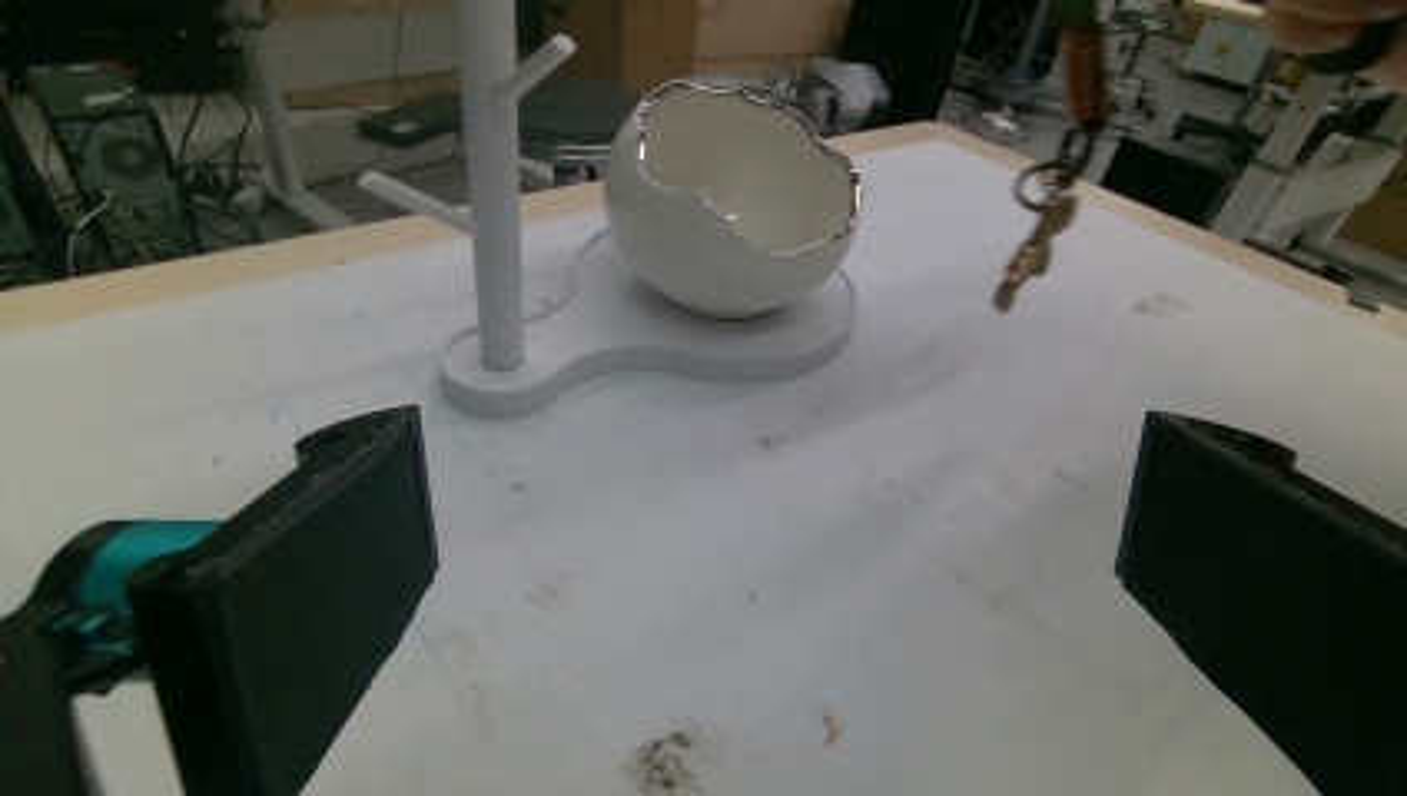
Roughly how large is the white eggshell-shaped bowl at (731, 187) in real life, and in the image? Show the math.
Real size ≈ 12.6 cm
Edge pixels: (630, 113), (815, 284)
Apparent size = √((815 − 630)² + (284 − 113)²) = 252 px
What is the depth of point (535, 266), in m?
0.444
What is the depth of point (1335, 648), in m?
0.063
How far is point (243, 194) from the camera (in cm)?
173.7
